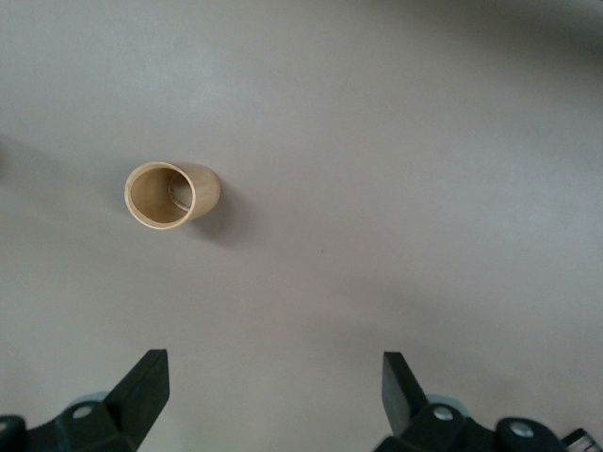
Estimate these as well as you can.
[request] Can you tell how far pixel (x=339, y=311) is from the camera? Tell me briefly.
[reply] It's about 0.585 metres away.
[request] Which of these two is further from the camera: pixel (x=405, y=410), pixel (x=70, y=288)? Tell me briefly.
[reply] Pixel (x=70, y=288) is more distant.
[request] i need the depth for pixel (x=297, y=196)
Tell me briefly.
[reply] It's about 0.554 metres away.
[request] what is distance of pixel (x=548, y=131) to the camera
Tell me briefly.
[reply] Somewhere near 0.534 metres.
[request] how far apart pixel (x=517, y=215) and pixel (x=70, y=288)
Tell me briefly.
[reply] About 0.715 metres, straight-line.
[request] Pixel (x=229, y=318) is how far from the camera? Tell me briefly.
[reply] Pixel (x=229, y=318) sits about 0.590 metres away.
[request] depth from camera for pixel (x=517, y=215)
Tell me briefly.
[reply] 0.556 metres from the camera.
[request] How far does pixel (x=297, y=196) sit from pixel (x=405, y=410)? Tell me briefly.
[reply] The distance is about 0.452 metres.
